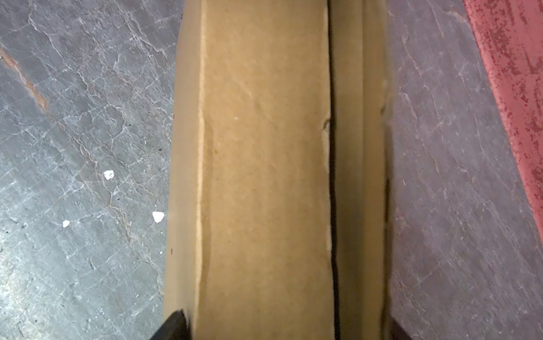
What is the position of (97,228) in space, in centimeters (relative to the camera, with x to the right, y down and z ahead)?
(-13.5, 4.2, 21.3)

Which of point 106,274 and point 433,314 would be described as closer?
point 106,274

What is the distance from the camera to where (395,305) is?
304mm

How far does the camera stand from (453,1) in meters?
0.385

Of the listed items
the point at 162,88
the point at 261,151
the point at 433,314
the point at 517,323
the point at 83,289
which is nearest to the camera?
the point at 261,151

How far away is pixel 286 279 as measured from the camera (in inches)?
3.08

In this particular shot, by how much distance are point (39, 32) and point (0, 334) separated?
0.204 m

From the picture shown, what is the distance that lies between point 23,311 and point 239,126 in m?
0.227

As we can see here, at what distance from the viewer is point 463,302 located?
34.0 cm

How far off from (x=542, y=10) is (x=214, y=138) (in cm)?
48.6

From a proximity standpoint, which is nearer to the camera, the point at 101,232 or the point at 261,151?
the point at 261,151

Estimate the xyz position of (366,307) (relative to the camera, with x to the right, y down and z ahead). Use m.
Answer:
(0.026, 0.035, 0.075)

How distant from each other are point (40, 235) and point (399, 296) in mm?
342

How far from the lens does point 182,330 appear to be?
9.0 cm

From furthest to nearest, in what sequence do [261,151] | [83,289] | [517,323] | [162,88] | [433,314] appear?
[517,323], [433,314], [162,88], [83,289], [261,151]

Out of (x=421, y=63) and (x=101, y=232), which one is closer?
(x=101, y=232)

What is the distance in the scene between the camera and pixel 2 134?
198 millimetres

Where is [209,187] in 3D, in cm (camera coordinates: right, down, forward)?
(-1.7, 0.5, 7.6)

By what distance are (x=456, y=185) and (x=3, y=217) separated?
460 mm

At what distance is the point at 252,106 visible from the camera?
0.078 meters

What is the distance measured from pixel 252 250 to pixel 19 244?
21.2cm

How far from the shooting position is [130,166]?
224mm

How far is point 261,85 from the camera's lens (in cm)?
7.8
